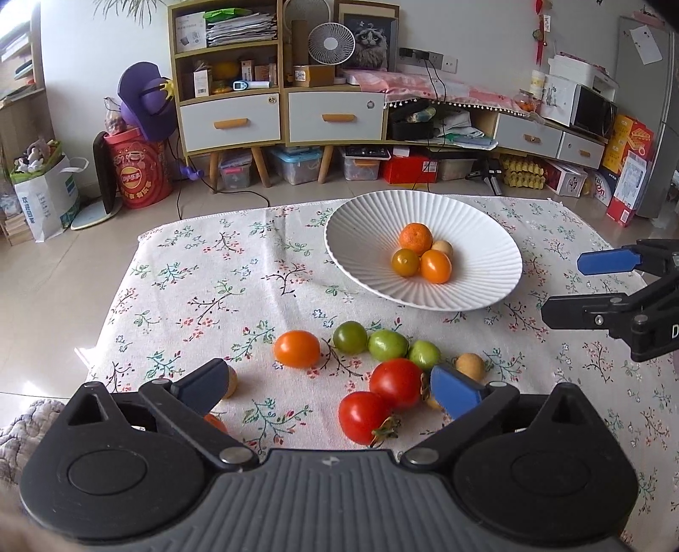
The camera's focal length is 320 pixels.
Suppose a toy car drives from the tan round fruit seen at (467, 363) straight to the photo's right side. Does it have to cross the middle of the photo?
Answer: no
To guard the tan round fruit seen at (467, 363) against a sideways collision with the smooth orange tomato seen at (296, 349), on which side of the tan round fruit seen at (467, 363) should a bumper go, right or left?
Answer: left
